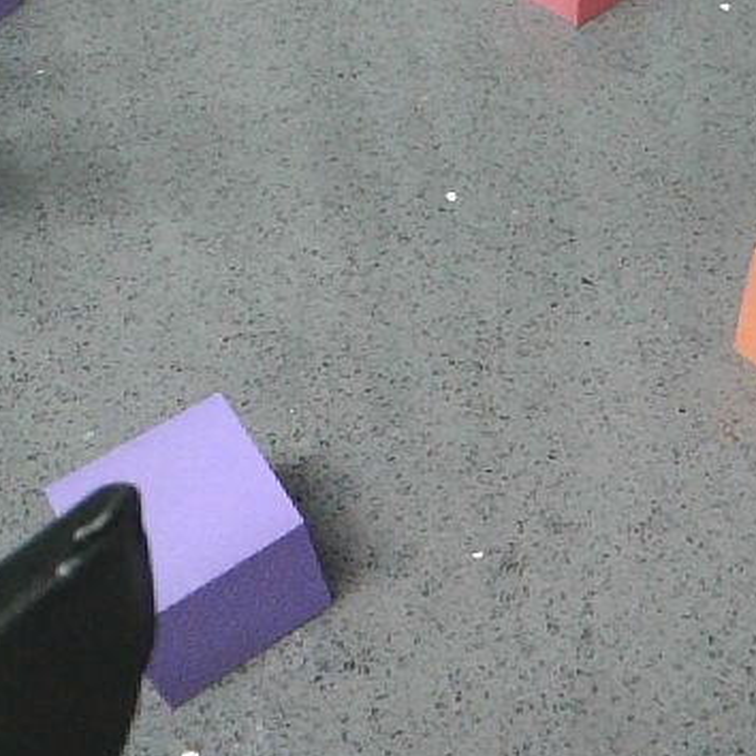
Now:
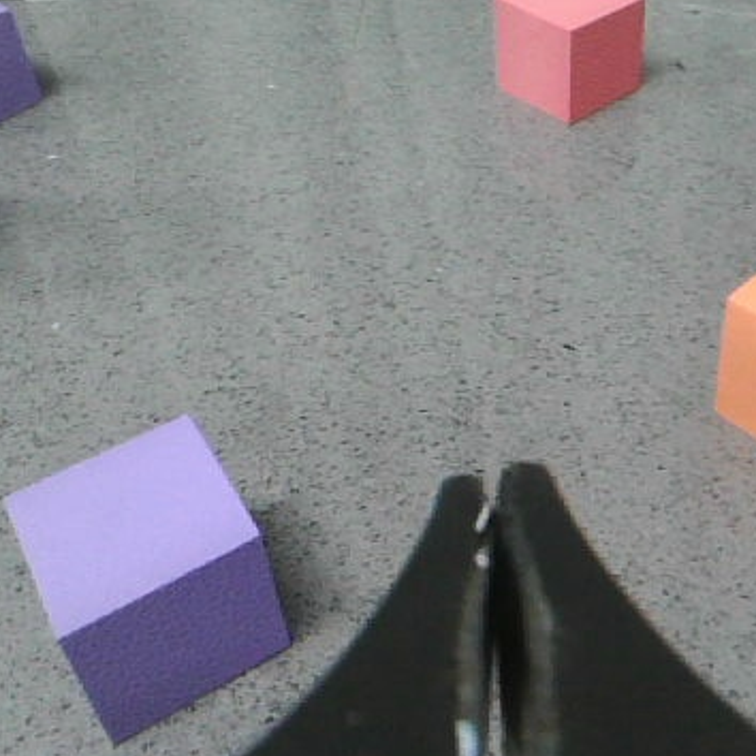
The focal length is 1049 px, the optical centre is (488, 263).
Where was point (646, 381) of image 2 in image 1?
[665, 317]
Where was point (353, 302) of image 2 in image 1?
[366, 235]
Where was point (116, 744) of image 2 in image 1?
[174, 707]
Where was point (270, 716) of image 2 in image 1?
[318, 674]
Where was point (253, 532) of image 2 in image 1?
[295, 518]
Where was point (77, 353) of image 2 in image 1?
[91, 298]
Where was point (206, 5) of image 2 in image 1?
out of view
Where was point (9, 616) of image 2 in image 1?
hidden
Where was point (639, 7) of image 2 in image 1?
out of view
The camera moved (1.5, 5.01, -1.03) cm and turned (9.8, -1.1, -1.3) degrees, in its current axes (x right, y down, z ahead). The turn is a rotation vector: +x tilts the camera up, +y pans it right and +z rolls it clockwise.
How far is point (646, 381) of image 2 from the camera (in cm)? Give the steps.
Same point in image 1: (665, 317)
Lens distortion: small
Without the rotation = (665, 317) rotated by (-9.8, 1.1, 1.3) degrees = (687, 505)
Shift in y = 505 - 381 = 124 px
Pixels from centre = 505 - 263 = 242 px
Depth = (focal length · move down - pixels from centre · move ahead) / shift = (1049 · 5.01 - 242 · (-1.03)) / 124 = (5255.49 - (-249.26)) / 124 = 5504.75 / 124 = 44.4 cm
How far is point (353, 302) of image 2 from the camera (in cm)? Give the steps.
Same point in image 1: (366, 235)
Lens distortion: small
Without the rotation = (366, 235) rotated by (-9.8, 1.1, 1.3) degrees = (384, 413)
Shift in y = 413 - 302 = 111 px
Pixels from centre = 413 - 263 = 150 px
Depth = (focal length · move down - pixels from centre · move ahead) / shift = (1049 · 5.01 - 150 · (-1.03)) / 111 = (5255.49 - (-154.5)) / 111 = 5409.99 / 111 = 48.7 cm
